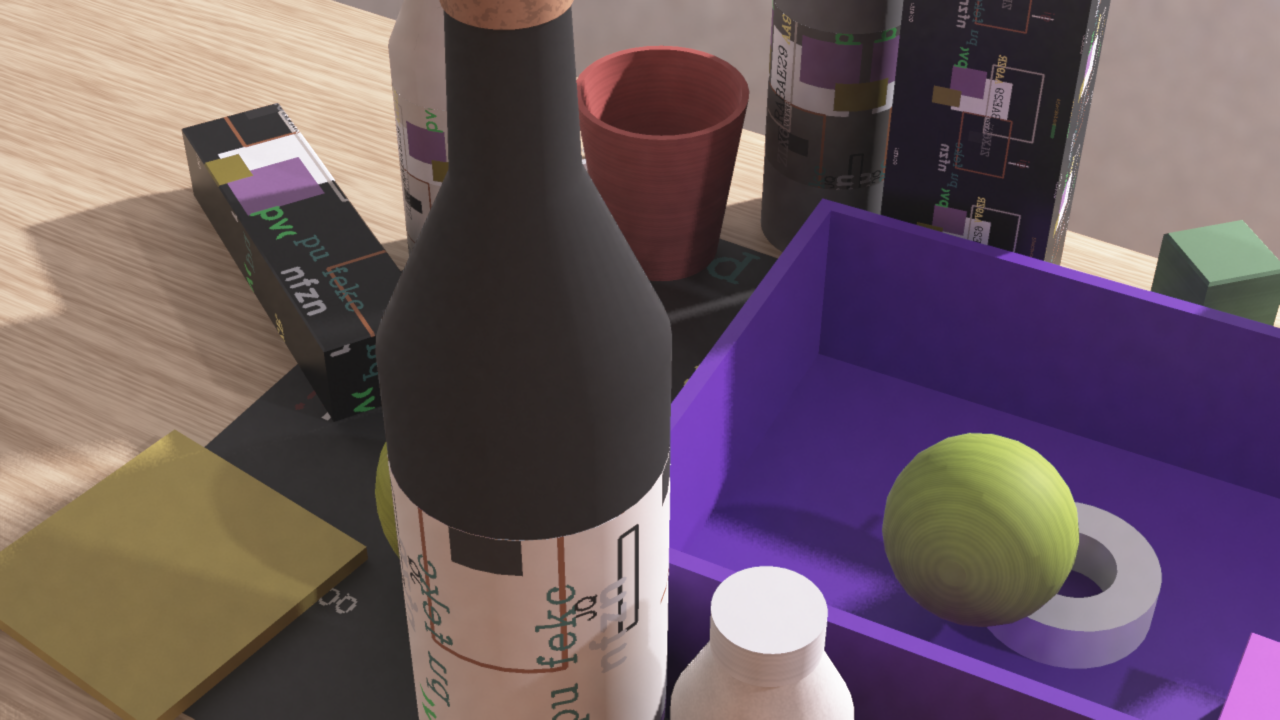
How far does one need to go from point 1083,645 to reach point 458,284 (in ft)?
0.94

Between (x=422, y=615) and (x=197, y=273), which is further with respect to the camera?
(x=197, y=273)

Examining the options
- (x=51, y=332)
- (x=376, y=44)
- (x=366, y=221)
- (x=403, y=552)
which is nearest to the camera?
(x=403, y=552)

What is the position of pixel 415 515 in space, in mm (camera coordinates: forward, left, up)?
(475, 58, -41)

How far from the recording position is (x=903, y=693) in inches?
21.45

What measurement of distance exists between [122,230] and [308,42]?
175 millimetres

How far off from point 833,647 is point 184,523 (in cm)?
25.6

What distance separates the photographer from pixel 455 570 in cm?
47.6

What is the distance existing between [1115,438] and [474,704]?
1.005 feet

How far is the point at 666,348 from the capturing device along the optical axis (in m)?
0.46

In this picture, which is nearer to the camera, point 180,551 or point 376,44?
point 180,551

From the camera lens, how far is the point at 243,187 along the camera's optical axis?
2.545 feet

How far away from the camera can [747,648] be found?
0.46 meters

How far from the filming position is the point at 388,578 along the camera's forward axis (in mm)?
655

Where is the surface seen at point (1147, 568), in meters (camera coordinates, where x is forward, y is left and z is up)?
(0.630, -0.175, -0.072)

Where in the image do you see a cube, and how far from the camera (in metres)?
(1220,271), 0.735 metres

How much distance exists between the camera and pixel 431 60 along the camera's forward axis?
706 mm

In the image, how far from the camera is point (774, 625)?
0.47m

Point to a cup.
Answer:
[663, 172]
